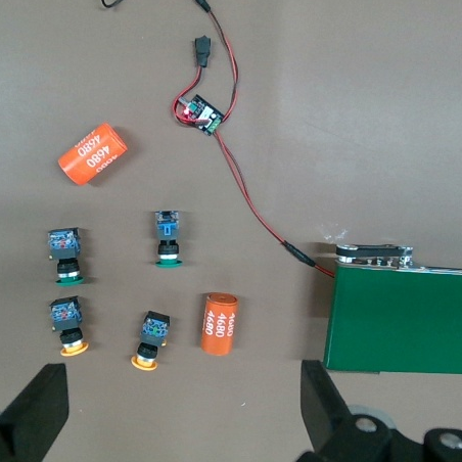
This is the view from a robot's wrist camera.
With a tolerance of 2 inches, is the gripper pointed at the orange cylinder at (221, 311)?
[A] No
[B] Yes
A

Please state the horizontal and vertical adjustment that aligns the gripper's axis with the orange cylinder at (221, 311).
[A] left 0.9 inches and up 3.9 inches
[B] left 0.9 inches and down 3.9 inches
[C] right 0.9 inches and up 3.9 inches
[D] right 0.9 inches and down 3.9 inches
D

